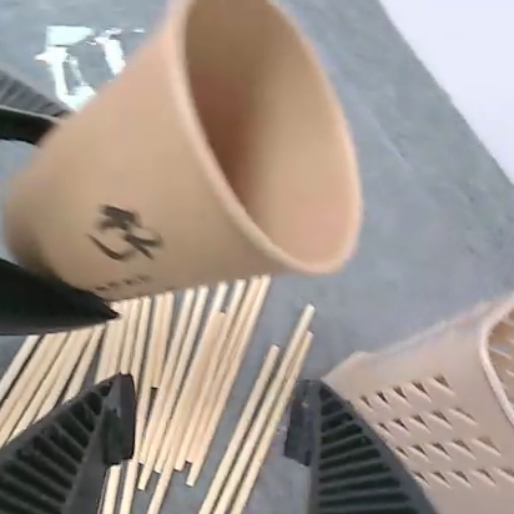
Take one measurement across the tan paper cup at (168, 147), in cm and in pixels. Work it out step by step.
Physical span ≈ 8.4 cm
Opposite edges: (29, 165), (346, 126)
Apparent span = sqrt((346 - 29)^2 + (165 - 126)^2) = 319 px
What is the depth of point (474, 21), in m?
0.456
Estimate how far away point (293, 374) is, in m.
0.372
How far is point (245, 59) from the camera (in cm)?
13.5
